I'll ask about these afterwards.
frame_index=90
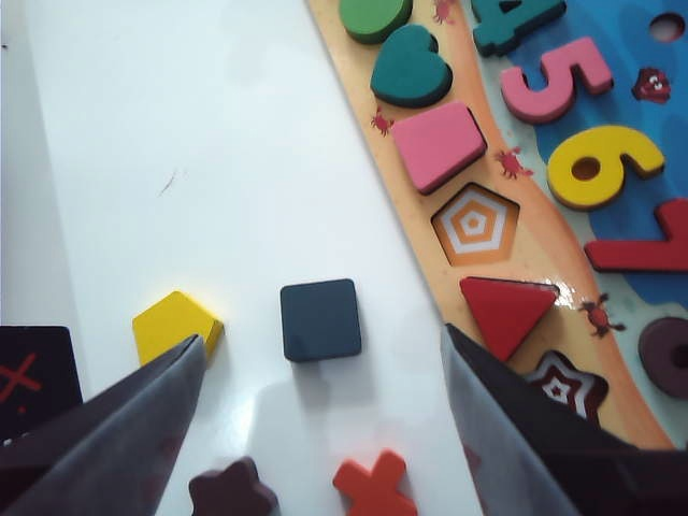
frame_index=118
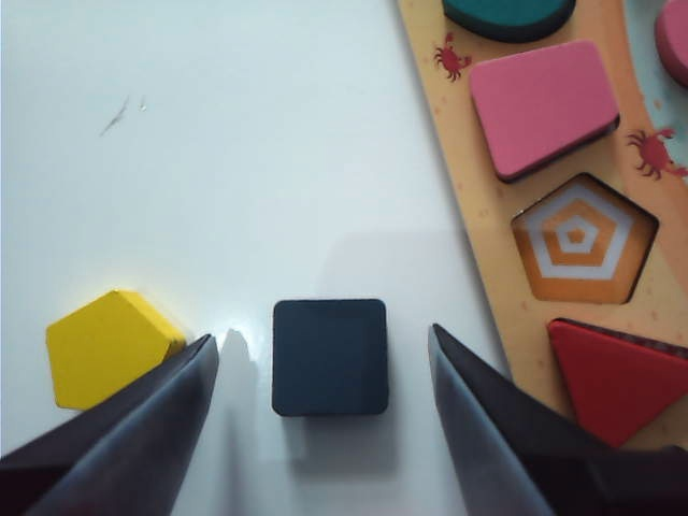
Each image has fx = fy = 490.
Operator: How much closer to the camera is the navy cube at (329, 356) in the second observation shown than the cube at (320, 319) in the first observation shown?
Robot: 6.8 cm
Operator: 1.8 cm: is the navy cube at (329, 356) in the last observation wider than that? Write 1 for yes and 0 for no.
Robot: 1
